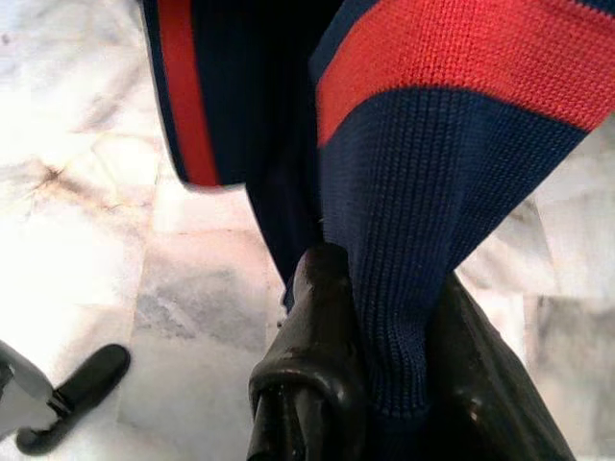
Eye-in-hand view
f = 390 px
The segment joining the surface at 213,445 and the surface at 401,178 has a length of 72 centimetres.
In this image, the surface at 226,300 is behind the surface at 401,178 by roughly 70 centimetres.
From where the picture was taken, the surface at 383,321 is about 6 centimetres away.
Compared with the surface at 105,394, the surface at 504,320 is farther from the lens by 20 centimetres.
